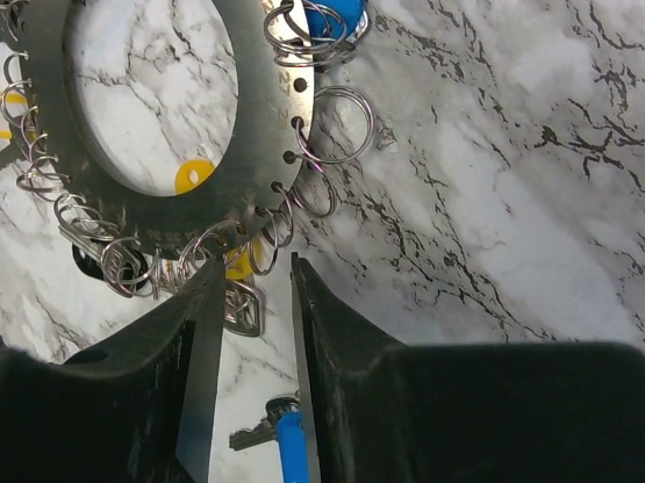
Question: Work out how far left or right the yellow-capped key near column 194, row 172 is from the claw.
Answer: left: 2.5 cm

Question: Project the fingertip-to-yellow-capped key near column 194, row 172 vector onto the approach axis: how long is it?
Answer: 4.3 cm

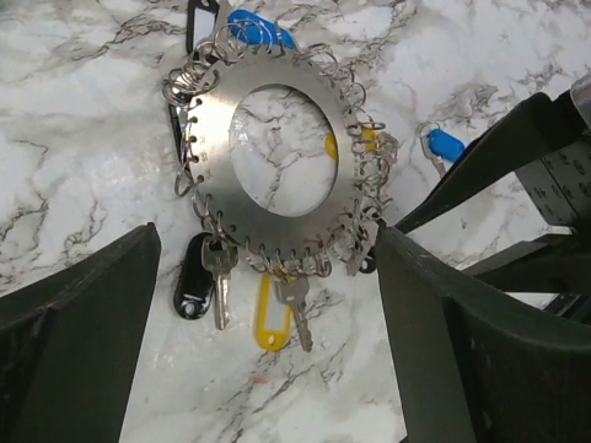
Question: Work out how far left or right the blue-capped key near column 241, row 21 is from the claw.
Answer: left: 2.3 cm

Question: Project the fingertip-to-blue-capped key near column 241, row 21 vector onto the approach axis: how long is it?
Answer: 19.6 cm

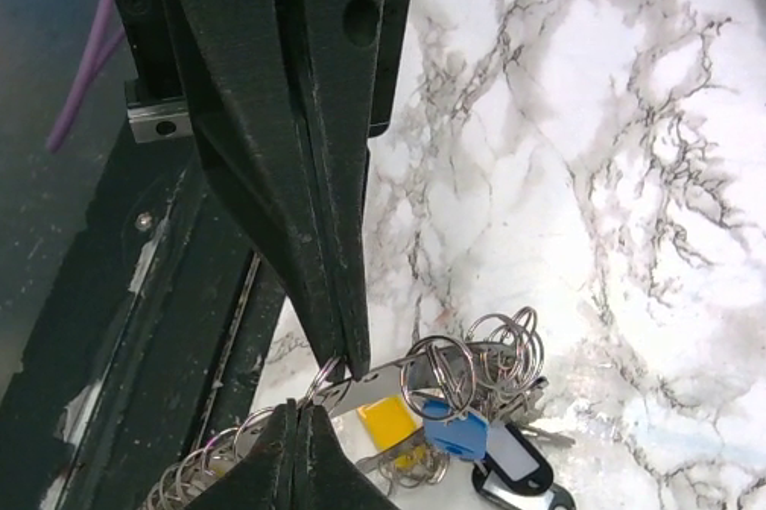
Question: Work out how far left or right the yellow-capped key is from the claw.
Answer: right: 3.7 cm

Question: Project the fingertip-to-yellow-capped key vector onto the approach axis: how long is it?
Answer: 7.9 cm

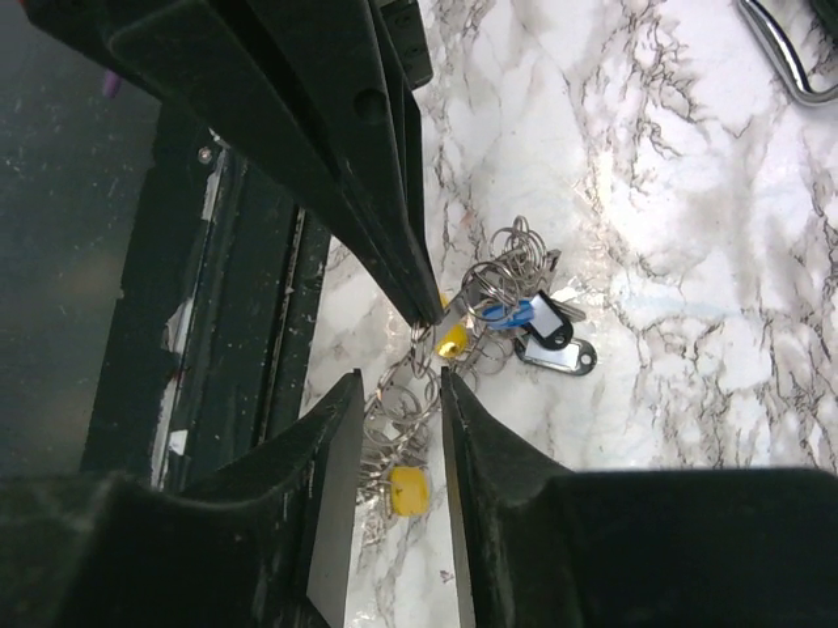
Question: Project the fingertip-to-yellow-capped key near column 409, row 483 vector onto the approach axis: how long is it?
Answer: 4.0 cm

